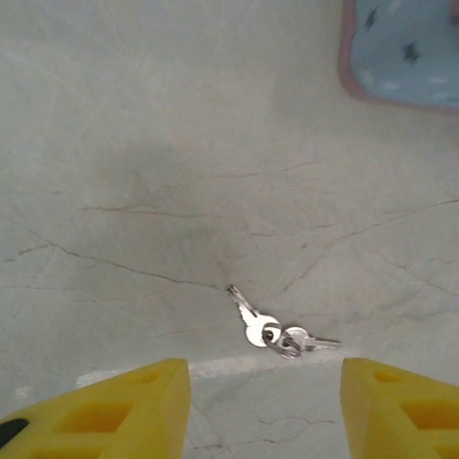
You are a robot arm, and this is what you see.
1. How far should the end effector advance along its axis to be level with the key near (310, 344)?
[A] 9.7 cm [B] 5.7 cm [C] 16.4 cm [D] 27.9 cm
[B] 5.7 cm
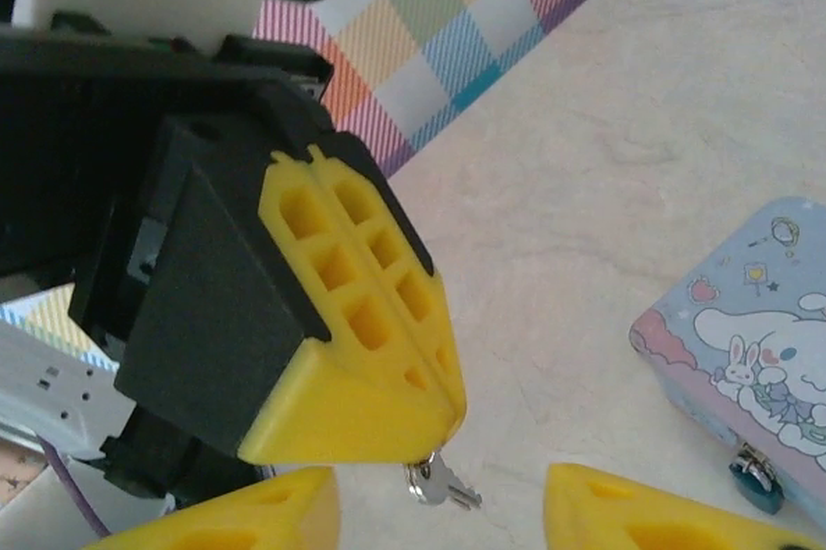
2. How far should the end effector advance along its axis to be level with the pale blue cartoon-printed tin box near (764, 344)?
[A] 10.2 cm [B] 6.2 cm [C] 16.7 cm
[C] 16.7 cm
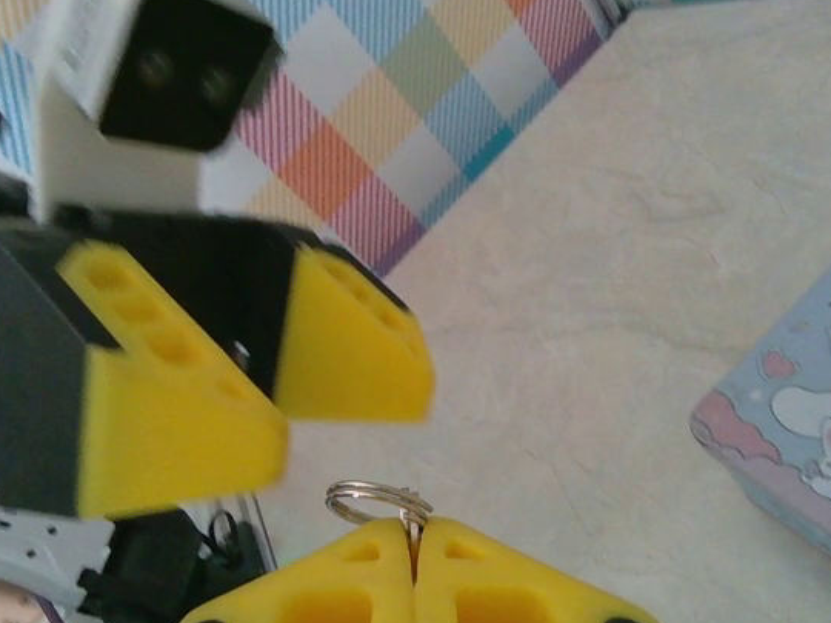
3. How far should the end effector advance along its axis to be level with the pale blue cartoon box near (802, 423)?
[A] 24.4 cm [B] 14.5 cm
[B] 14.5 cm
